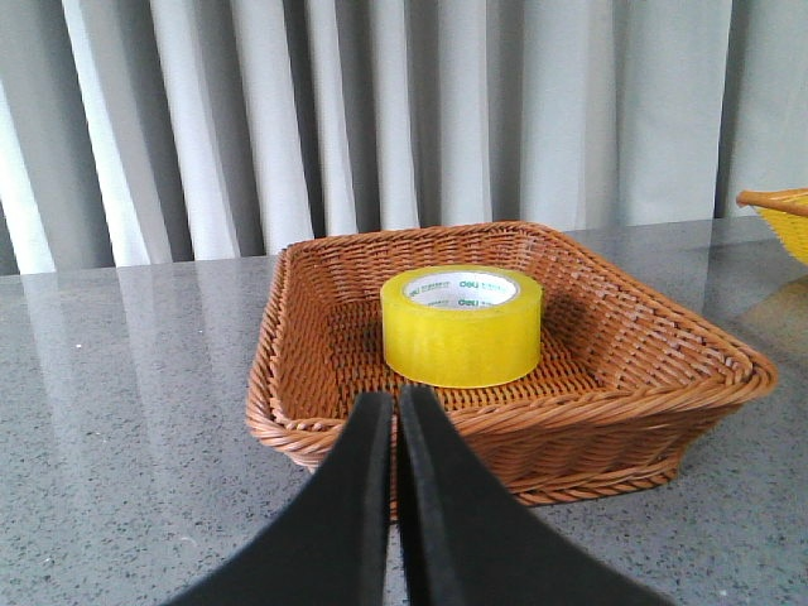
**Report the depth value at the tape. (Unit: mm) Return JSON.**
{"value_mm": 378}

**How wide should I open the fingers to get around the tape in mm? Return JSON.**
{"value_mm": 103}

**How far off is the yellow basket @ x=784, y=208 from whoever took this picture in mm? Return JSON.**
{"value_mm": 576}

